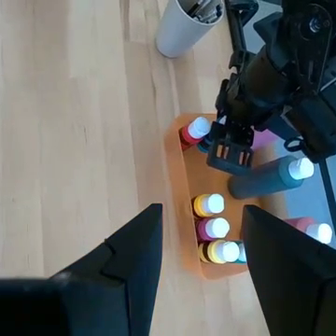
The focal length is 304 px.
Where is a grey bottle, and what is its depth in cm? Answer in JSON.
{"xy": [277, 175], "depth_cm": 44.5}
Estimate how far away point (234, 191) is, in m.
0.54
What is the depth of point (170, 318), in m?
0.46
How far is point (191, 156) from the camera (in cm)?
54.0
